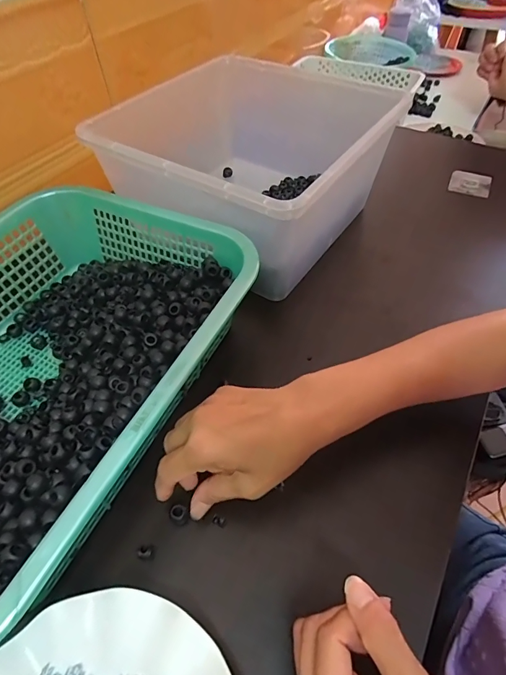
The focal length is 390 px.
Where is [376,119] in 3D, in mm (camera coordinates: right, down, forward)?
(169, -299, 526)

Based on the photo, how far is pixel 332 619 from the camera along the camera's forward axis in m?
0.230

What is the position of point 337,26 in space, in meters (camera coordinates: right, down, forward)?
(0.260, -0.950, 1.172)

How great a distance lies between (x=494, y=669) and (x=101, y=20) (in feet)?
3.517

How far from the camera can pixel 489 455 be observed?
2.342ft

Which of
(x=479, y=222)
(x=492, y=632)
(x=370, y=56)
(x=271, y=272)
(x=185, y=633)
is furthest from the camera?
(x=370, y=56)

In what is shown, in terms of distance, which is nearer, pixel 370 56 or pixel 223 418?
pixel 223 418

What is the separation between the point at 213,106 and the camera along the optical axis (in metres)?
0.592

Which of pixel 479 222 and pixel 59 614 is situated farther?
pixel 479 222

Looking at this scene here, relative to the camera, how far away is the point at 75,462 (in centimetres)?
29.9

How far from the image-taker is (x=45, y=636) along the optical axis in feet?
0.850

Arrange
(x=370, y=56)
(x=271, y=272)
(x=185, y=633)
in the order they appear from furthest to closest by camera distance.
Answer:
1. (x=370, y=56)
2. (x=271, y=272)
3. (x=185, y=633)

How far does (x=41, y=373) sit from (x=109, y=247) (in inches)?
6.76

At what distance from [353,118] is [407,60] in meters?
0.639

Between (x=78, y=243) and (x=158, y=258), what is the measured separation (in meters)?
0.116

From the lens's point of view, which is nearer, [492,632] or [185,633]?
[185,633]

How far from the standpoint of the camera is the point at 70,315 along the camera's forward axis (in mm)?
436

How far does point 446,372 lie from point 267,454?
15.8 cm

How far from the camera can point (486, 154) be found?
0.658 meters

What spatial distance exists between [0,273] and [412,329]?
1.564ft

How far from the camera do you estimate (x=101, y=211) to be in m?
0.448

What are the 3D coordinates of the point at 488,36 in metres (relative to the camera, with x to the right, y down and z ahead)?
(0.796, -1.018, 1.298)

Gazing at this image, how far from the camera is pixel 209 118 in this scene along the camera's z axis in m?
0.587
